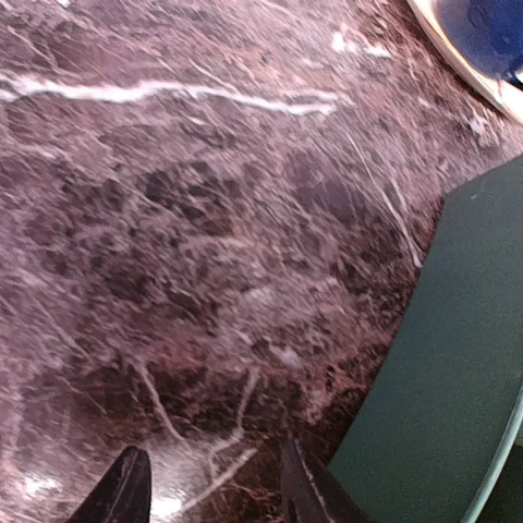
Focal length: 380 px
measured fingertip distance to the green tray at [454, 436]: 72 millimetres
